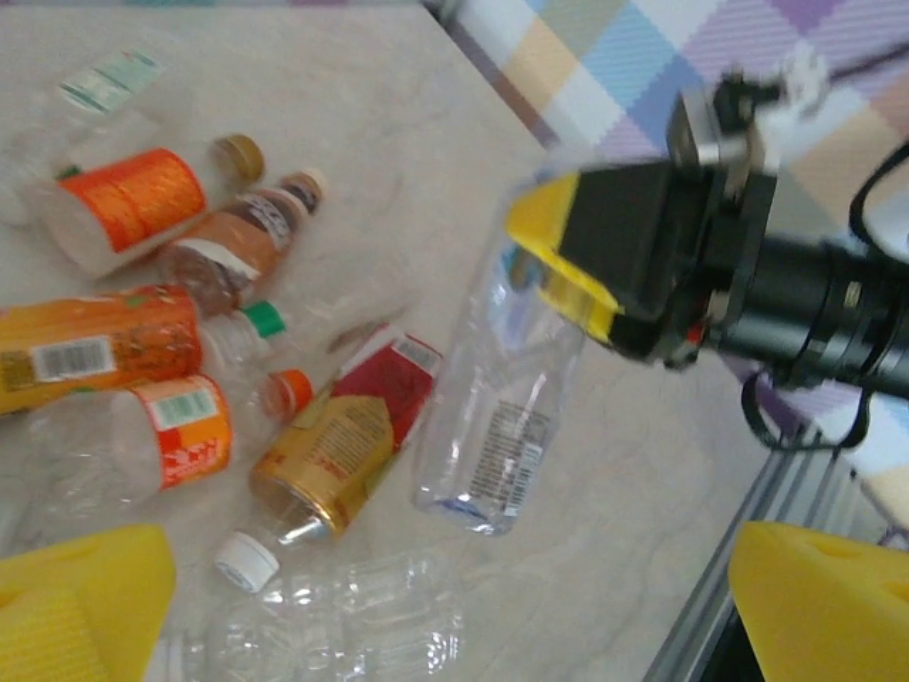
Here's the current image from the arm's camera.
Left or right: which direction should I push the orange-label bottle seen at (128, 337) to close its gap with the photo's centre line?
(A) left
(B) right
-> B
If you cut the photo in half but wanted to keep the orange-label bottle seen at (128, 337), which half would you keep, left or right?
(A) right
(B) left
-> B
